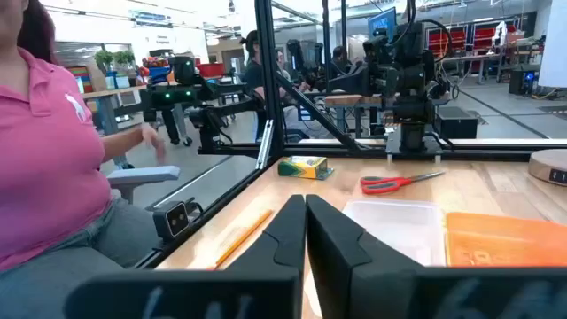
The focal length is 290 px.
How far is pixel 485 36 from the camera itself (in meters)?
4.407

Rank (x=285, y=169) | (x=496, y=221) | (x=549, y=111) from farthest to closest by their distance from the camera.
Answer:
(x=549, y=111), (x=285, y=169), (x=496, y=221)

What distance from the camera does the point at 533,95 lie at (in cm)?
436.5

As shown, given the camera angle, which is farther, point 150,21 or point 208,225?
point 150,21

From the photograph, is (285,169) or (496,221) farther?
(285,169)

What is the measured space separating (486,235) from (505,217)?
39 mm

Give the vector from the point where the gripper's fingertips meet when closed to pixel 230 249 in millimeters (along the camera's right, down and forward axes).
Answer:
(-84, 110, 305)

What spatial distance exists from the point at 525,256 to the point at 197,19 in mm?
4873

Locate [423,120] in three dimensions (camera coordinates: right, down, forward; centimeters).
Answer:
(33.0, -9.1, 66.6)

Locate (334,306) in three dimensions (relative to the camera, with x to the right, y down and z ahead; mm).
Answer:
(14, 38, 75)

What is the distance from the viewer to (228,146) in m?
0.961

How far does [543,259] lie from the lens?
337 mm

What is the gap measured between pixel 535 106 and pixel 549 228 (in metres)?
4.696

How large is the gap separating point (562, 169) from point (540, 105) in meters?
4.571

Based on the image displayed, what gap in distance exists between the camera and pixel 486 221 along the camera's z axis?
40.3 cm

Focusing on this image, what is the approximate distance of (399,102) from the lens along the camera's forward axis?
2.163ft

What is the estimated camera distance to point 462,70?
15.094 ft

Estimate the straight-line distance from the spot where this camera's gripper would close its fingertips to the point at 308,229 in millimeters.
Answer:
24

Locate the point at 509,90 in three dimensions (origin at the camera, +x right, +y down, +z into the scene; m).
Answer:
(3.802, -1.156, 4.747)

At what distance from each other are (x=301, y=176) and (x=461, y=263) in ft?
1.244

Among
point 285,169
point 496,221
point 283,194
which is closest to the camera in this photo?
point 496,221

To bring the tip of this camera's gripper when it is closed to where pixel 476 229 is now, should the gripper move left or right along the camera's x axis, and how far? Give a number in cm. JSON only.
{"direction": "right", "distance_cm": 26.4}

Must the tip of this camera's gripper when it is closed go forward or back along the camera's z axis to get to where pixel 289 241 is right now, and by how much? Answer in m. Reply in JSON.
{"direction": "back", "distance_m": 0.041}

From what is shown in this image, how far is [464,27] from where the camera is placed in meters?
4.375

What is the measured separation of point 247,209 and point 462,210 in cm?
36.5

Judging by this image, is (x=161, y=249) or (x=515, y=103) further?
(x=515, y=103)

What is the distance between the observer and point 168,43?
4266 mm
